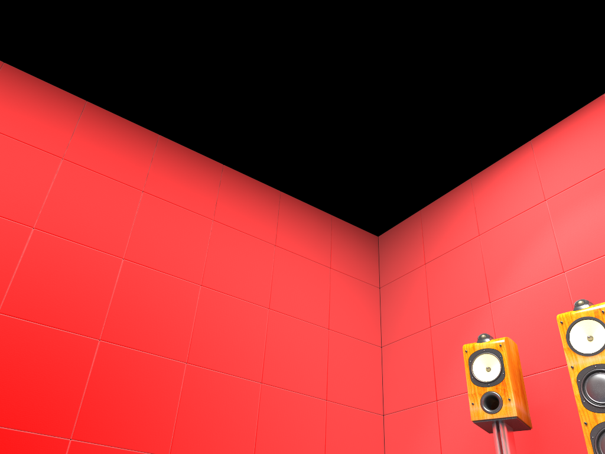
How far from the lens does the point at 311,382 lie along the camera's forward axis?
343 cm

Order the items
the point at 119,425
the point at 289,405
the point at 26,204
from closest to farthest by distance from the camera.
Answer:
the point at 119,425 < the point at 26,204 < the point at 289,405

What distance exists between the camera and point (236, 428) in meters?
3.00

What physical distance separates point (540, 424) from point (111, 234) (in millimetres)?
2565

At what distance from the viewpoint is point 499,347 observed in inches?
96.3

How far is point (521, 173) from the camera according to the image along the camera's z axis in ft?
11.2

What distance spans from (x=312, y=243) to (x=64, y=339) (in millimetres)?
1908

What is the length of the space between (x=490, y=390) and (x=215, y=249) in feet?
6.21

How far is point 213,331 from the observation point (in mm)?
3188

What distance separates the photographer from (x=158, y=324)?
3001mm

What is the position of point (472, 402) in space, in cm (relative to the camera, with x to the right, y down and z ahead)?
(78, 80, 239)

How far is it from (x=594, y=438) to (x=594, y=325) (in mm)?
433

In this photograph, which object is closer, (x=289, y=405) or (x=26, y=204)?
(x=26, y=204)

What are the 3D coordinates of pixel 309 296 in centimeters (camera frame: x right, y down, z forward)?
(5, 50, 375)

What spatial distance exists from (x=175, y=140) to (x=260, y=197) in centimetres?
73

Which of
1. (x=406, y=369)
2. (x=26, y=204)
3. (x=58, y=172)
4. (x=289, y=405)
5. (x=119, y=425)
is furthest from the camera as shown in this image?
(x=406, y=369)

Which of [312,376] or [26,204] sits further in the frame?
[312,376]

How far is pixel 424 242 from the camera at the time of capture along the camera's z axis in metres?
3.97

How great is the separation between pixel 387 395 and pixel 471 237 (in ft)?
4.11

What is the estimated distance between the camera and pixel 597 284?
2714 mm

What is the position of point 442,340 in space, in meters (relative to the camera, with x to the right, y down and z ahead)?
(0.92, 0.75, 3.46)

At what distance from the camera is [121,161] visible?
11.0 feet
